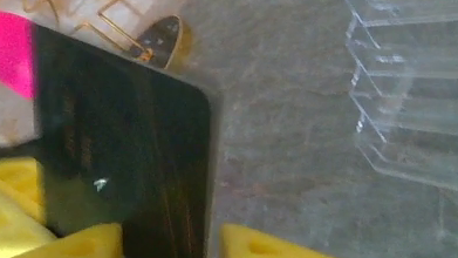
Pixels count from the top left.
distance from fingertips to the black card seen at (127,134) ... 0.028 metres.
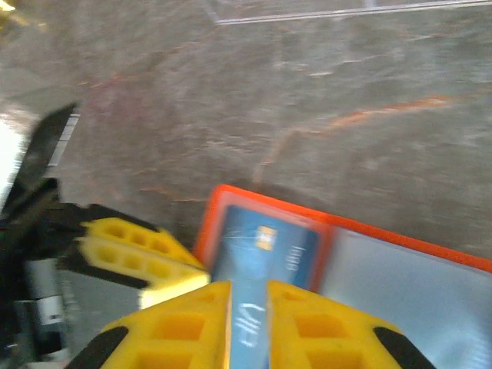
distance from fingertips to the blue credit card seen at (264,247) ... 0.057 metres.
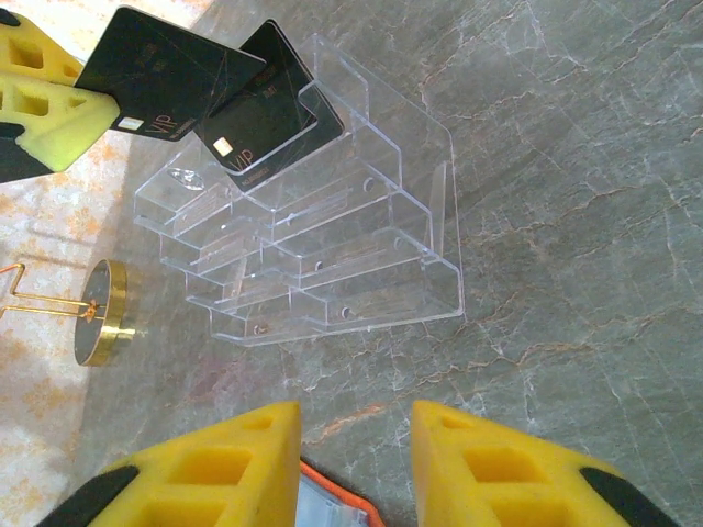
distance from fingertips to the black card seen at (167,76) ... 0.154 metres.
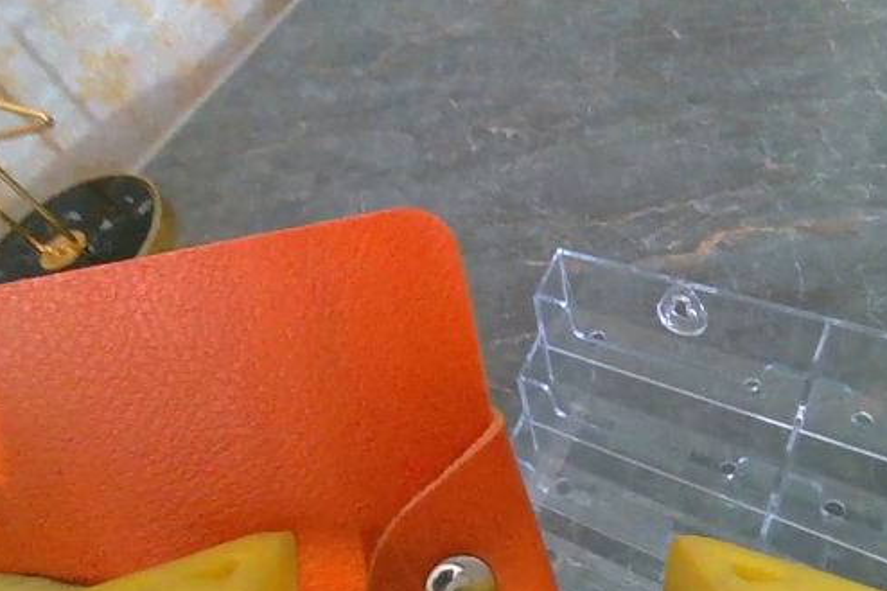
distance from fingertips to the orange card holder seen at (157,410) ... 0.049 metres.
